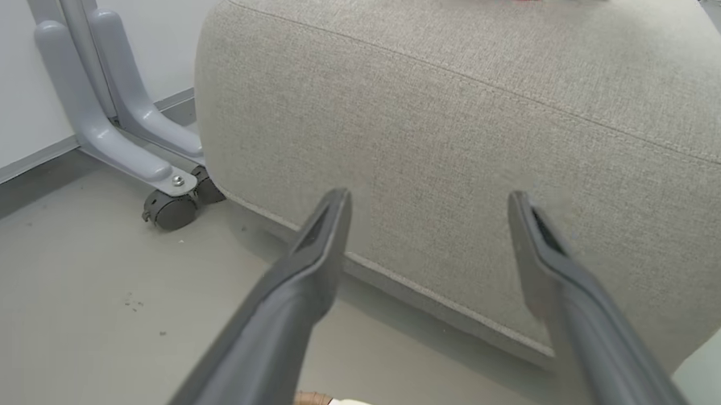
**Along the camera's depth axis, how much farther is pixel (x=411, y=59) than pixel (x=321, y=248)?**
roughly 21.0 cm

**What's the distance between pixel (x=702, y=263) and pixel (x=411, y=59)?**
roughly 25.3 cm

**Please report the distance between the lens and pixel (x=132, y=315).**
roughly 48.4 cm

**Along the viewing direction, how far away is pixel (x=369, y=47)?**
roughly 30.9 cm

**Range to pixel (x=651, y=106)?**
roughly 24.3 cm

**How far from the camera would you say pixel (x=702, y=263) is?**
roughly 23.7 cm

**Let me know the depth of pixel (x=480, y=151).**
roughly 27.6 cm

